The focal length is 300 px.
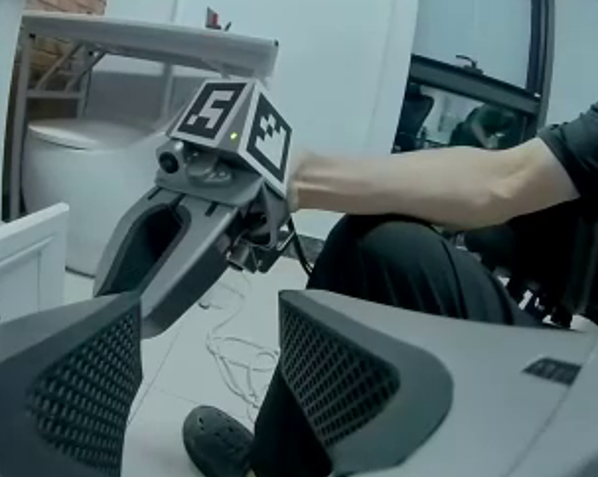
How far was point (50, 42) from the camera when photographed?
2.020 feet

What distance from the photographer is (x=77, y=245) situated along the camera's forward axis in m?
0.669

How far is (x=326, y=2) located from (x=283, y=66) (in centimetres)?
31.9

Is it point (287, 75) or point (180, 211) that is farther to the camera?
point (287, 75)

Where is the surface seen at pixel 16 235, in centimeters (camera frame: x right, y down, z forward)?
(-30.1, 1.9, 24.0)

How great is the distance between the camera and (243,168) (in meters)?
0.199

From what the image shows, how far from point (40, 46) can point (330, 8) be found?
1.104 m

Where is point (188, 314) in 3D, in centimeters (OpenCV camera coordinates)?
(-29.5, 22.3, 81.3)

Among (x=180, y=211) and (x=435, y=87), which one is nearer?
(x=180, y=211)

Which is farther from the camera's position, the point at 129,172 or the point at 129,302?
the point at 129,172

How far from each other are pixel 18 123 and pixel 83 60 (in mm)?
395

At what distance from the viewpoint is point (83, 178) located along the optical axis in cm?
58.8

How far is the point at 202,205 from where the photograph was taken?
202mm

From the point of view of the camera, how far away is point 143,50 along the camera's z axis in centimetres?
63.2

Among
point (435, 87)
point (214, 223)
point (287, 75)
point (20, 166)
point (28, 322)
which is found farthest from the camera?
point (435, 87)

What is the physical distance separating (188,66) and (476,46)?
158.2 cm

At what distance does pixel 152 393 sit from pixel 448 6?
6.810 feet

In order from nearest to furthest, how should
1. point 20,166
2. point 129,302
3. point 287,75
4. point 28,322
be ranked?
point 28,322
point 129,302
point 20,166
point 287,75

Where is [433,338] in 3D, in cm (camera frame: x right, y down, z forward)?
(3.8, 2.9, 8.9)

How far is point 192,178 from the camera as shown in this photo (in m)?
0.207

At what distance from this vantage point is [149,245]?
0.708 feet

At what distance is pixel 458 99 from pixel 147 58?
5.171 feet

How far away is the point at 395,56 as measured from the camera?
3.449 ft
